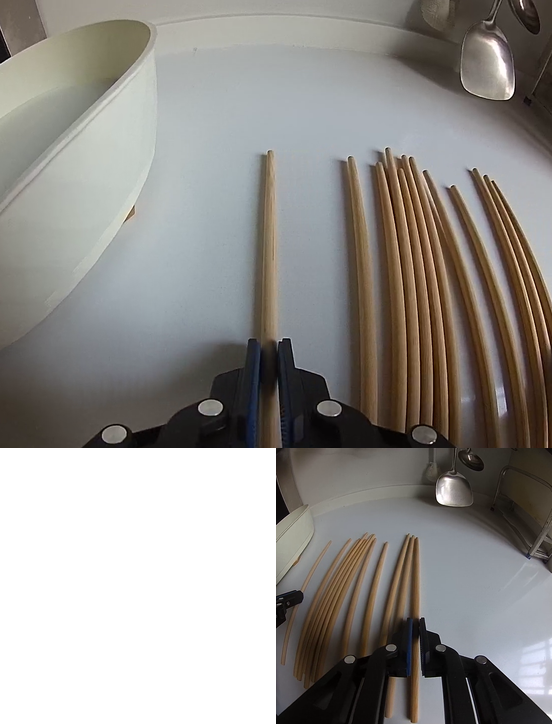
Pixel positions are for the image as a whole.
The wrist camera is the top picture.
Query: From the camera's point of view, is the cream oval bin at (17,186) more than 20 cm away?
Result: No.
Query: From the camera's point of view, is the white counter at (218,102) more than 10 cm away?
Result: Yes.
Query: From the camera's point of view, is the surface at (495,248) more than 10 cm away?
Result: Yes.
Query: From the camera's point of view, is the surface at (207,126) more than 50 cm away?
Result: No.
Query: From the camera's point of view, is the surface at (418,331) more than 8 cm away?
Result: Yes.
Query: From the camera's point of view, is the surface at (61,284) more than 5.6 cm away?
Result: Yes.
